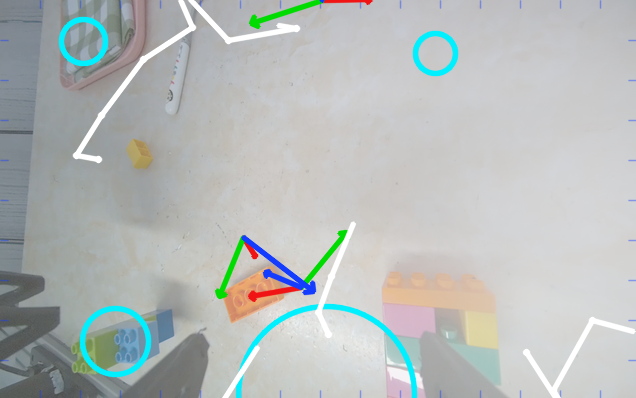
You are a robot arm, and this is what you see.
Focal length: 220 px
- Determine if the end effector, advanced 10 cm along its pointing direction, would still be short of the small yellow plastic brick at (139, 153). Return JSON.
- {"result": true}
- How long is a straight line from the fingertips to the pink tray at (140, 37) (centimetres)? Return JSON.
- {"result_cm": 41.9}
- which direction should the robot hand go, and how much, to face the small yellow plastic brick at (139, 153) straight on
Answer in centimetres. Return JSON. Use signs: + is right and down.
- {"right_cm": -22.8, "down_cm": -2.1}
